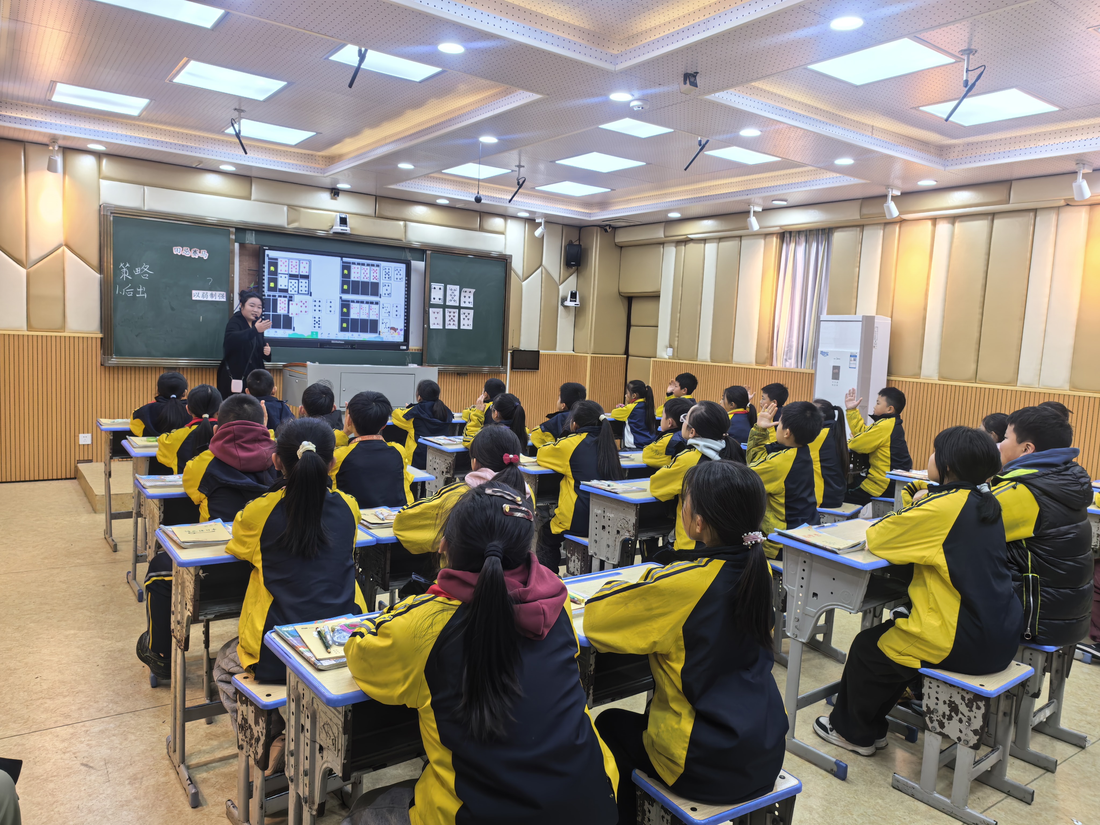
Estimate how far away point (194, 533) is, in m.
2.36
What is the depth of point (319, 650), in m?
1.62
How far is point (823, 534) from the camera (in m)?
2.68
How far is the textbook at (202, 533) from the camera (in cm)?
237.1
